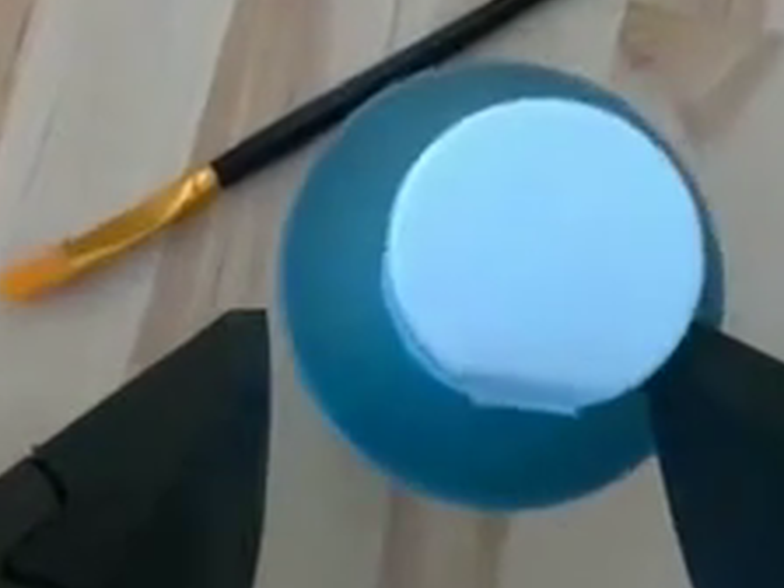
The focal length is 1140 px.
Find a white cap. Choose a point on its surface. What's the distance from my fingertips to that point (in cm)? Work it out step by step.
Where the fingertips would meet: pixel (464, 363), depth: about 11.0 cm
White cap: pixel (547, 246), depth: about 9.9 cm
Forward = object depth - fingertip depth = 9.9 - 11.0 = -1.1 cm
Right of the fingertips: about 0.6 cm
Down from the fingertips: about -1.2 cm
Distance = sqrt(forward^2 + right^2 + down^2) = sqrt((-1.1)^2 + 0.6^2 + (-1.2)^2) = 1.7 cm
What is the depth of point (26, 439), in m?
0.247
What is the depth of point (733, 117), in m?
0.266
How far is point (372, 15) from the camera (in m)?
0.269
